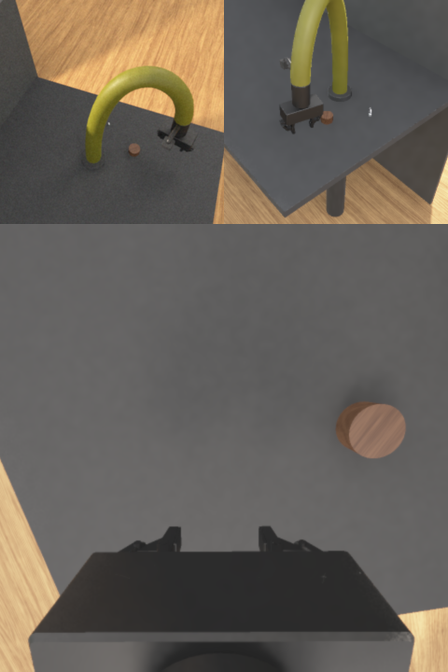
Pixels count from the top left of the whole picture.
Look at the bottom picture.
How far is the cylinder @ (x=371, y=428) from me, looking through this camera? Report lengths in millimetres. 200 millimetres
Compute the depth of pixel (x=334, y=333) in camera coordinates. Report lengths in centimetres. 20.7 centimetres
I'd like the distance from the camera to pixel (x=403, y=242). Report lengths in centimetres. 19.3 centimetres
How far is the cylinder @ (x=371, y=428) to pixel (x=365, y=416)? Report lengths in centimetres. 1.1 centimetres
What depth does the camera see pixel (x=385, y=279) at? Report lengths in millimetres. 199 millimetres
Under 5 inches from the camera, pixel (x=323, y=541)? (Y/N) N
